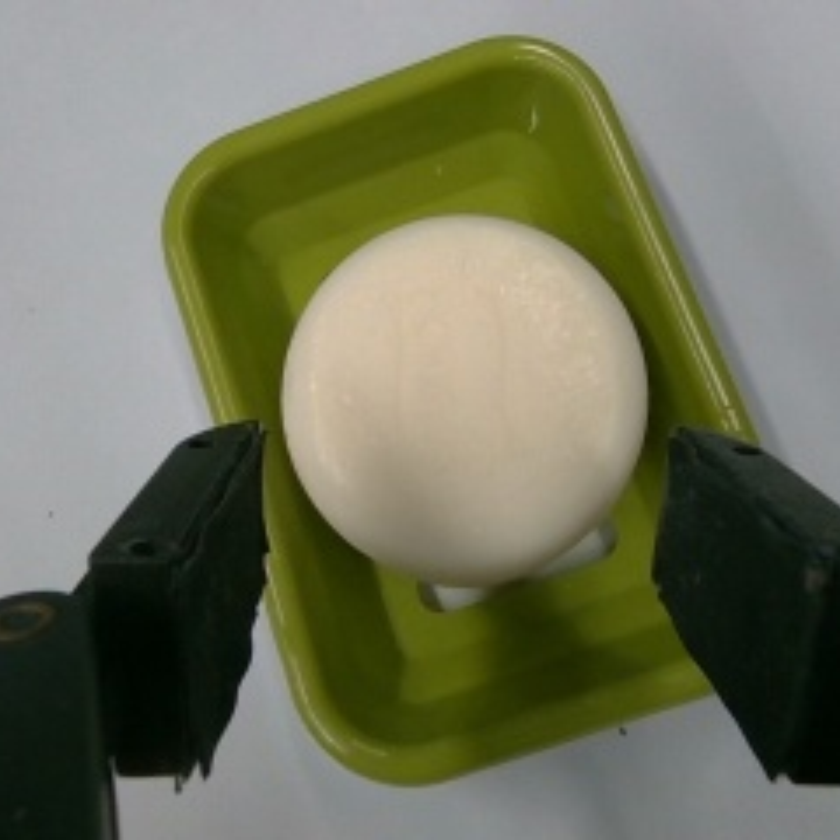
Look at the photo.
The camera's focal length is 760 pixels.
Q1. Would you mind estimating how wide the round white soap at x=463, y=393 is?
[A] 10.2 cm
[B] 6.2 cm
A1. [B] 6.2 cm

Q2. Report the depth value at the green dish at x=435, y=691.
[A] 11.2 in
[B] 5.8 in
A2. [B] 5.8 in

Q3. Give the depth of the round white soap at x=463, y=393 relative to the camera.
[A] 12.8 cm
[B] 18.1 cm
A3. [A] 12.8 cm

